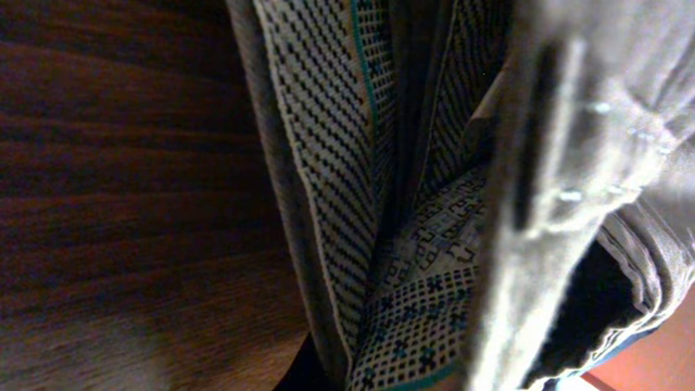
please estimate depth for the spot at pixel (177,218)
Approximately 2.3 in.
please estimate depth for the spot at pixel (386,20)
Approximately 2.6 in.
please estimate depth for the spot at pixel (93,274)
Approximately 2.1 in.
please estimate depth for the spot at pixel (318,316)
Approximately 2.7 in.
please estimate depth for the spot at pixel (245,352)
Approximately 3.3 in.
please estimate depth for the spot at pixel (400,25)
Approximately 2.8 in.
